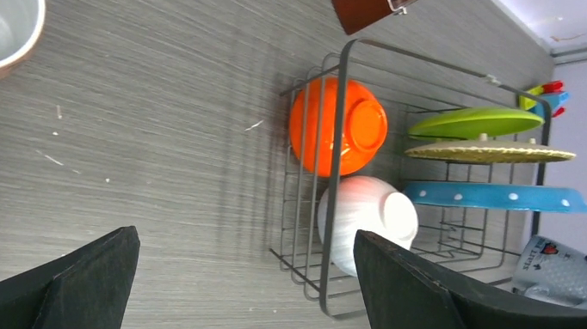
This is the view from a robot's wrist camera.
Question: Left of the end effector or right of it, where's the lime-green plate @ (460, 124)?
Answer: right

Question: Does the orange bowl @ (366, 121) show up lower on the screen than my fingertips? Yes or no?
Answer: no

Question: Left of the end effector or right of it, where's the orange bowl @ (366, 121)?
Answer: right

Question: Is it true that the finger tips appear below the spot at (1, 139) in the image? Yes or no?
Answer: yes

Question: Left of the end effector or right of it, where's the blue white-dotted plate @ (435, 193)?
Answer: right

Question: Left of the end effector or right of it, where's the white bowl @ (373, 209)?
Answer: right

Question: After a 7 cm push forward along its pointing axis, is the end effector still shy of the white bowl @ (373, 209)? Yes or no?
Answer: yes

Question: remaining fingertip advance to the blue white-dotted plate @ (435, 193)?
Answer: 18.1 cm

